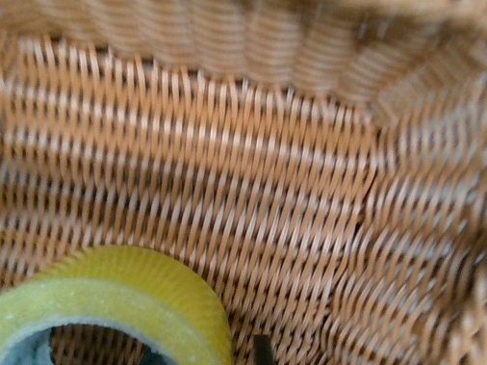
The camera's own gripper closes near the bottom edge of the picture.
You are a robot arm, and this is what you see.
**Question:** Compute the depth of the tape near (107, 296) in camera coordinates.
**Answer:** 13.0 cm

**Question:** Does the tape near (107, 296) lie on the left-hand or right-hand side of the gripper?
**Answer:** left

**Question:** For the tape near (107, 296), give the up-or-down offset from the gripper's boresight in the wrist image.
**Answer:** up: 3.7 cm

